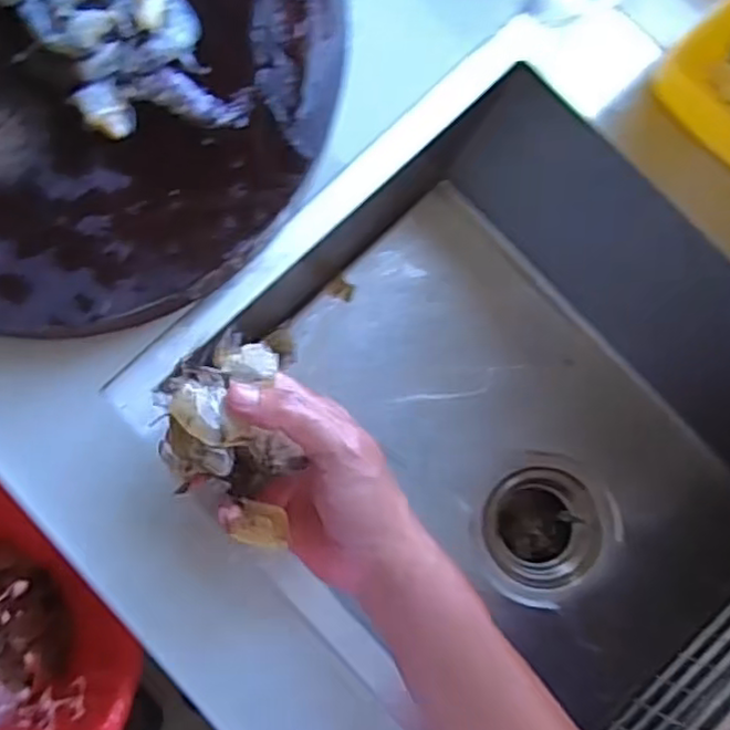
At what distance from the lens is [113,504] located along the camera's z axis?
1.544ft

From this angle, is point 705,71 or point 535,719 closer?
point 535,719

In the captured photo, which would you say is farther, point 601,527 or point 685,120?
point 601,527

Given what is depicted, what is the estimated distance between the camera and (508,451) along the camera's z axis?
74.5cm

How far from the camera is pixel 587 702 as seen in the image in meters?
0.743

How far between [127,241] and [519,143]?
388 millimetres

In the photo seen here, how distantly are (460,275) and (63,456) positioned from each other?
426 millimetres

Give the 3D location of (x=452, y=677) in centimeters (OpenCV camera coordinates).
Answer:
(4.0, 15.8, 39.3)

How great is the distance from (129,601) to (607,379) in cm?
50.1

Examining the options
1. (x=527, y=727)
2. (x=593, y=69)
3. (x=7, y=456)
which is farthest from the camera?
(x=593, y=69)

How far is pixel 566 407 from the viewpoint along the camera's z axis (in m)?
0.753

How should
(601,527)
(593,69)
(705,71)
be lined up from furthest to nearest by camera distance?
1. (601,527)
2. (593,69)
3. (705,71)

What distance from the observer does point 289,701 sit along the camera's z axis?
0.480m

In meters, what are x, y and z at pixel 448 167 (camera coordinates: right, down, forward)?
(0.071, -0.184, 0.708)

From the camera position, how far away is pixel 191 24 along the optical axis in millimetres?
439

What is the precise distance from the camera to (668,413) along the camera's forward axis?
76.9cm

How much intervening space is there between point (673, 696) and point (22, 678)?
1.655ft

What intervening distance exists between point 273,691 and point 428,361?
35.4 cm

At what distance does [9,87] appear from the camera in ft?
1.407

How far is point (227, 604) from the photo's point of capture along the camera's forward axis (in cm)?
47.9

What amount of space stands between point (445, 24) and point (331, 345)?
0.940 feet

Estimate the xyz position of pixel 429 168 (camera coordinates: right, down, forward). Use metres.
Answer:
(0.054, -0.184, 0.710)

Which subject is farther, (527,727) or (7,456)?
(7,456)
